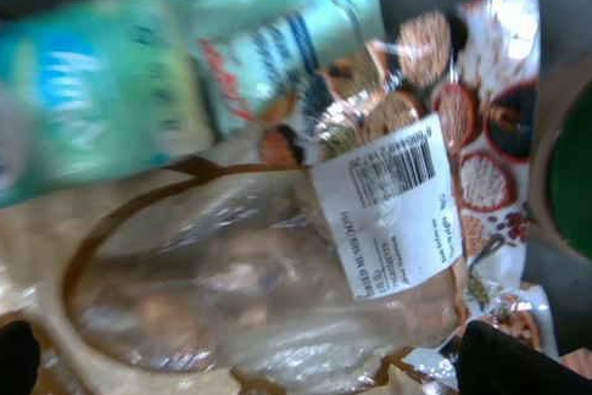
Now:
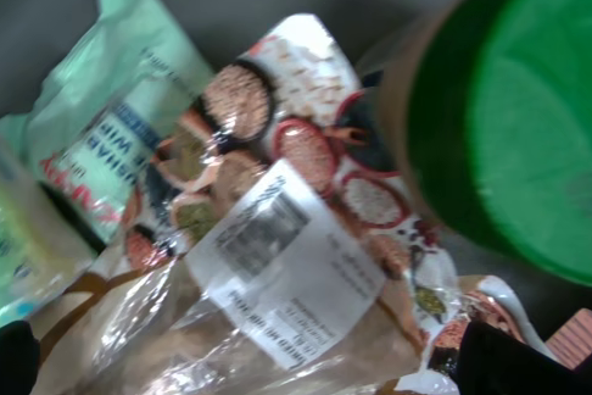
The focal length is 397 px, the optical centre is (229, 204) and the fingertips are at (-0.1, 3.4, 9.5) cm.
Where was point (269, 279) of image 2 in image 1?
[382, 212]
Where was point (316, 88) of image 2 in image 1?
[500, 61]
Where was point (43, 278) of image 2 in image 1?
[189, 137]
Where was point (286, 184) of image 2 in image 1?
[431, 137]
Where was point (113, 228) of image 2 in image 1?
[241, 124]
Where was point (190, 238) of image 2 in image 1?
[322, 154]
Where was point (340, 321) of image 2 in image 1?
[417, 272]
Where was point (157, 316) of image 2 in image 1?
[262, 212]
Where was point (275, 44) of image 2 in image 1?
[494, 7]
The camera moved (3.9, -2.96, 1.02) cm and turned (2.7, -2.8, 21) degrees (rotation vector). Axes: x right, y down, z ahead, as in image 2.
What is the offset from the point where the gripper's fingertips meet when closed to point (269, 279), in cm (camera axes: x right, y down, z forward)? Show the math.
Match in image 1: (382, 212)
Lens distortion: small
With the camera's turn undone = (382, 212) rotated by (-2.7, 2.8, -21) degrees = (400, 171)
Disparity in x = 400 − 269 = 131 px
Pixels from centre = 400 − 229 = 171 px
Depth = (focal length × move right − pixels from centre × move ahead) ÷ disparity = (397 × 3.9 − 171 × 1.02) ÷ 131 = (1548.3 − 174.42) ÷ 131 = 1373.88 ÷ 131 = 10.5 cm
Right of the camera = (x − centre x) × depth ÷ focal length = (269 − 229) × 10.5 ÷ 397 = 1.1 cm
Down from the camera = (y − centre y) × depth ÷ focal length = (279 − 204) × 10.5 ÷ 397 = 2.0 cm
Offset = (right, down, depth) − fingertips = (1.1, 2.0, 10.5) − (-0.1, 3.4, 9.5) = (1.2, -1.4, 1.0) cm
Between the fingers? maybe
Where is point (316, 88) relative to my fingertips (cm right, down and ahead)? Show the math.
Match in image 1: (500, 61)
Lens distortion: small
With the camera's turn undone = (500, 61) rotated by (-2.7, 2.8, -21) degrees = (455, -14)
Disparity in x = 455 − 316 = 139 px
Pixels from centre = 455 − 229 = 226 px
Depth = (focal length × move right − pixels from centre × move ahead) ÷ disparity = (397 × 3.9 − 226 × 1.02) ÷ 139 = (1548.3 − 230.52) ÷ 139 = 1317.78 ÷ 139 = 9.5 cm
Right of the camera = (x − centre x) × depth ÷ focal length = (316 − 229) × 9.5 ÷ 397 = 2.1 cm
Down from the camera = (y − centre y) × depth ÷ focal length = (88 − 204) × 9.5 ÷ 397 = -2.8 cm
Offset = (right, down, depth) − fingertips = (2.1, -2.8, 9.5) − (-0.1, 3.4, 9.5) = (2.2, -6.2, 0.0) cm
Between the fingers? no
